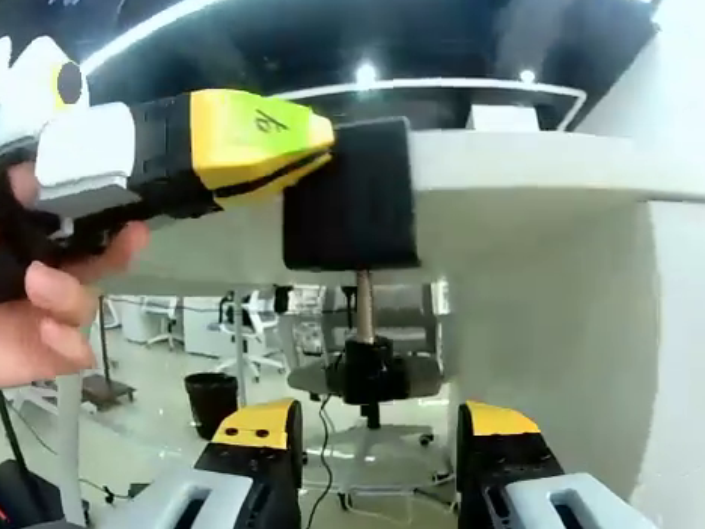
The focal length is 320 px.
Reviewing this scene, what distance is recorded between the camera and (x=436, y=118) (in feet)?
11.417

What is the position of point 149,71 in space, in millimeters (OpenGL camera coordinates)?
(-2220, 1977, -2396)

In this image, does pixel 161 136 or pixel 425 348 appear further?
pixel 425 348

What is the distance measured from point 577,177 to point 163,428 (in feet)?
5.662

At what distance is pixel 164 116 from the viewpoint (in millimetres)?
75

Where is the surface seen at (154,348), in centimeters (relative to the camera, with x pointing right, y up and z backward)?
(-199.6, -85.1, -265.9)

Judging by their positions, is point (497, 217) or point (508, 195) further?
point (497, 217)

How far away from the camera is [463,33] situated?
221.4cm

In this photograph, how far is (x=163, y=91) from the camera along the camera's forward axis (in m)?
2.764

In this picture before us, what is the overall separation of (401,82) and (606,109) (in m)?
2.231

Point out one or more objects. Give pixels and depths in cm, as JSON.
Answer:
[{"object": "pale grey worktop", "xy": [537, 168], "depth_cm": 10.2}, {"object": "black C-shaped clamp fixture", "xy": [350, 195], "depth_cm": 11.1}, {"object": "black knob", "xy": [366, 365], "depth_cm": 12.4}]

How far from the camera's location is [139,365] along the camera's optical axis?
2.101 metres

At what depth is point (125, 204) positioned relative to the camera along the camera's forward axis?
81 mm

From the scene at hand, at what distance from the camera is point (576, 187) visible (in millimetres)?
99

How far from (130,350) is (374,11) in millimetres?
3775

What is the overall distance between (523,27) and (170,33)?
127.91 inches

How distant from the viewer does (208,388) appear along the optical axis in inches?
46.46
